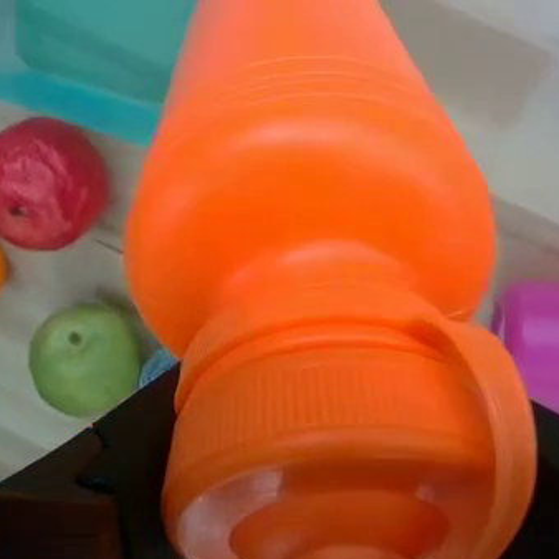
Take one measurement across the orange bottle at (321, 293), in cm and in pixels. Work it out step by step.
Actual size ~ 6.5 cm
Edges: (146, 320), (490, 269)
Size in pixels = sqrt((490 - 146)**2 + (320 - 269)**2) = 348 px
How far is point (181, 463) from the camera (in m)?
0.062
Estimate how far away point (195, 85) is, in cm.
10.4
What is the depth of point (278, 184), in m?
0.084
